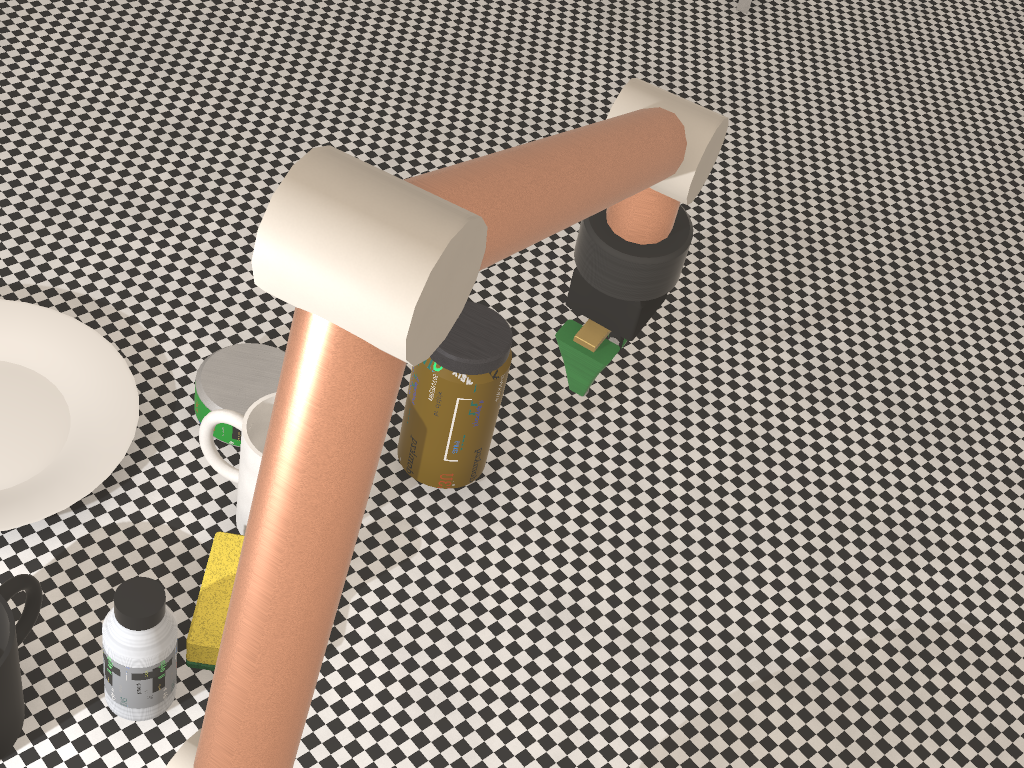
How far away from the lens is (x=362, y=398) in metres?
0.532

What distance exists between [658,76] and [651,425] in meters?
0.524

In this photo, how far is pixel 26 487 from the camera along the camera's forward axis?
1.011m

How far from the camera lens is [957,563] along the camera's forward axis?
1.128m

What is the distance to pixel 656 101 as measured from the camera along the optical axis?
877 mm

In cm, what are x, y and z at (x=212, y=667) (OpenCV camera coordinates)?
(-19.6, 18.6, 93.9)

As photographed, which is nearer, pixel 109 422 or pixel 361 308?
pixel 361 308

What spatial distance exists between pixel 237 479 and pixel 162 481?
0.061 m

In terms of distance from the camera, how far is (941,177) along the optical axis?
1.507m

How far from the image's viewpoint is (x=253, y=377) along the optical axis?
108.4 cm

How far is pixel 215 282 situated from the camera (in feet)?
3.937

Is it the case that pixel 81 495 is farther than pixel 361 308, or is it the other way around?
pixel 81 495

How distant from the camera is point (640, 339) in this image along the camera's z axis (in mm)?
1245

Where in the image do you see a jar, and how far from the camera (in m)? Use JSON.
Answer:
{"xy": [456, 401], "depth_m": 1.012}

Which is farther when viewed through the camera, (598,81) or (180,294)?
(598,81)

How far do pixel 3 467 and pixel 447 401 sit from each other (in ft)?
1.053

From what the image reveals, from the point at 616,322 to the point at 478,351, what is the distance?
0.321 feet

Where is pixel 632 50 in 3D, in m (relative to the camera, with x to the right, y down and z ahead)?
(0.132, -0.366, 1.574)
